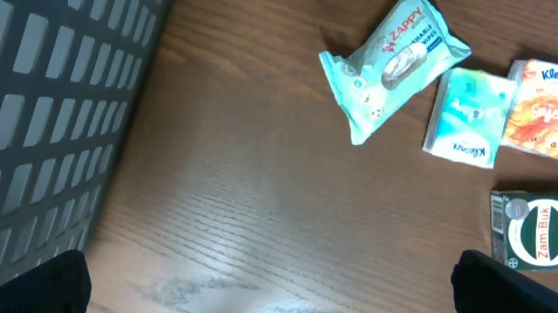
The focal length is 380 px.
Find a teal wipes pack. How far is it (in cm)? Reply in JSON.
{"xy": [411, 50], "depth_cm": 29.6}
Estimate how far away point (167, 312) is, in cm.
35.9
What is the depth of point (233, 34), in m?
0.344
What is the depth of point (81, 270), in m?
0.096
